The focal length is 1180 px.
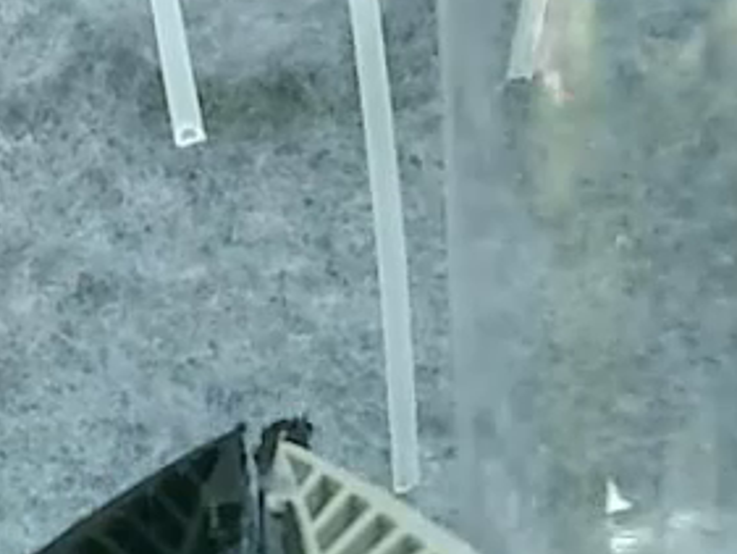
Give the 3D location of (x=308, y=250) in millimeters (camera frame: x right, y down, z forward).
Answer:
(-7, -3, 134)

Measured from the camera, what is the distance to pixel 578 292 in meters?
0.130

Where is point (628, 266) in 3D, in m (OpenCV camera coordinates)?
(0.028, -0.001, 0.130)

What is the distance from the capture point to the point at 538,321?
0.131 meters

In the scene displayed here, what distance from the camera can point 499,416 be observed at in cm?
13.1

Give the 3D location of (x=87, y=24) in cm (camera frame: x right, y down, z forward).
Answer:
(-3.3, -3.0, 13.8)

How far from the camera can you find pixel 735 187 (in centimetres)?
12.9

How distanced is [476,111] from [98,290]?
0.157 feet

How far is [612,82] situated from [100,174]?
0.193 feet

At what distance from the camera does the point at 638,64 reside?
0.131 meters

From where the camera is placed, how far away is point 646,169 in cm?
13.0

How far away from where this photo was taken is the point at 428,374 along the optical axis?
0.132 m

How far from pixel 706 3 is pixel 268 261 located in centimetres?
5.5

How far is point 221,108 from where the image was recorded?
13.6 centimetres

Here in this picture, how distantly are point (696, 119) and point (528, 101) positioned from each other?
18 millimetres

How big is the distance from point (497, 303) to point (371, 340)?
14 millimetres

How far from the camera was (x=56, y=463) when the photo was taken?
0.447 ft
